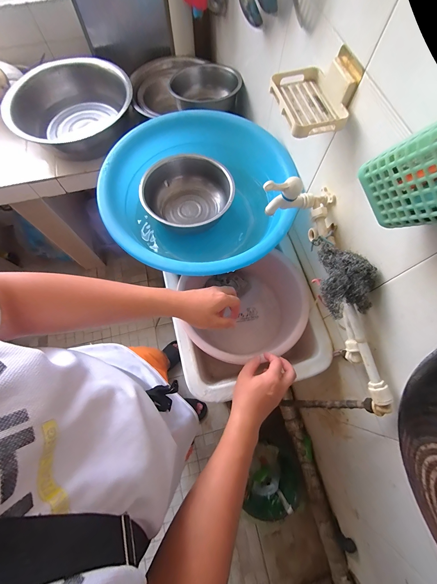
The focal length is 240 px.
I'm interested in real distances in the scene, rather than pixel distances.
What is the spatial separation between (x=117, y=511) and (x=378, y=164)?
416mm

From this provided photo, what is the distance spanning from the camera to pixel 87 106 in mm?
910

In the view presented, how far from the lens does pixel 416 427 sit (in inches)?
9.47

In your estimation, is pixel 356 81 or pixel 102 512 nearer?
pixel 102 512

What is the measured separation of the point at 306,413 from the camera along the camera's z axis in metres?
0.87

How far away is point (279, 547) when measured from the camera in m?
1.04

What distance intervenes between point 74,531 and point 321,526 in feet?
3.33

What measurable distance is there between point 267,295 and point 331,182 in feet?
1.79

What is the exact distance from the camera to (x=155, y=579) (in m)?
0.28

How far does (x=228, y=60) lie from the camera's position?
79.8 centimetres

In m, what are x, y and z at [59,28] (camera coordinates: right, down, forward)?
(-0.562, -0.927, 0.846)

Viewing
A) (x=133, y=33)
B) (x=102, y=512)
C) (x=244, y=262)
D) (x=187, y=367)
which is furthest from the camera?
(x=133, y=33)

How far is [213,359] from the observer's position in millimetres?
744

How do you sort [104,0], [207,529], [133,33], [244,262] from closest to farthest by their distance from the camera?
[207,529]
[244,262]
[104,0]
[133,33]

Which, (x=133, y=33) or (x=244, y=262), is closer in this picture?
(x=244, y=262)

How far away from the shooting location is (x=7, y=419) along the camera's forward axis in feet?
0.57

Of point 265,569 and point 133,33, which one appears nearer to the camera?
point 133,33

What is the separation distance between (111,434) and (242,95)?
3.023 ft

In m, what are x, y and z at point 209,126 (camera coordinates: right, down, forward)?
(-0.023, -0.407, 0.592)

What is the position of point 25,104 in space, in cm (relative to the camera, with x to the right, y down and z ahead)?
(-68.4, -66.3, 85.0)

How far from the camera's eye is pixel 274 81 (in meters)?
0.39

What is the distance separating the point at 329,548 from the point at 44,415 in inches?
43.46

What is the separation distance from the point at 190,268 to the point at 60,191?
2.523 feet
